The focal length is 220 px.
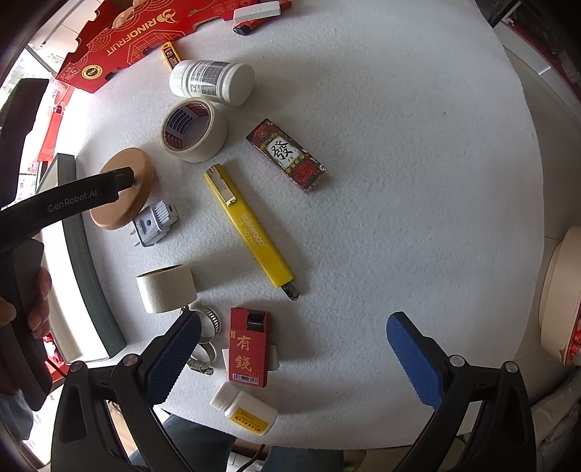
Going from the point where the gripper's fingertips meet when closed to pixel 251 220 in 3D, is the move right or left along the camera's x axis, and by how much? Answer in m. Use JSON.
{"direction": "left", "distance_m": 0.033}

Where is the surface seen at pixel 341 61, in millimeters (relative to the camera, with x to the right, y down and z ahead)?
(44, -171, 148)

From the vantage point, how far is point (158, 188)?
0.178m

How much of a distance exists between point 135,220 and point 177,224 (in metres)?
0.044

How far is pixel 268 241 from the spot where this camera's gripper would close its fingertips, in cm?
5.9

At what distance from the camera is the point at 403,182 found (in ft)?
0.518

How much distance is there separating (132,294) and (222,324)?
113 millimetres

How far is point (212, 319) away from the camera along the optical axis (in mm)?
178

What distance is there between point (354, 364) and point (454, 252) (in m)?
0.134

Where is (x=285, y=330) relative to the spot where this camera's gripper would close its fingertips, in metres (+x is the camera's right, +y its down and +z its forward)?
(-0.008, 0.033, 0.052)

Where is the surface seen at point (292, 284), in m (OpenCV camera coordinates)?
(0.000, 0.028, 0.172)

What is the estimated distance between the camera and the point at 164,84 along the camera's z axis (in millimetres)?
166

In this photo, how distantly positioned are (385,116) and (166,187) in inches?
7.96

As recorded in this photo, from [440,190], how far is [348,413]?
237mm

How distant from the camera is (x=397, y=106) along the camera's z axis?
0.491ft

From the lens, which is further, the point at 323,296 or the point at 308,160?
the point at 323,296

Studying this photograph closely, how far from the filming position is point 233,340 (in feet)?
0.557

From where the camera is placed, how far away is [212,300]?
185 mm

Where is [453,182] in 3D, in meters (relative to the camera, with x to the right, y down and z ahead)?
(0.139, -0.057, 0.152)

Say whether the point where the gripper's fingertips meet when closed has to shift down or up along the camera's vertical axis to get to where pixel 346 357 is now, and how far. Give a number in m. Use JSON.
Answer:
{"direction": "down", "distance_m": 0.061}

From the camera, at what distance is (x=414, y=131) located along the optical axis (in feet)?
0.495

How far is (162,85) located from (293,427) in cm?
41.1

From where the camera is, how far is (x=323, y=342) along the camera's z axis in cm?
17.9
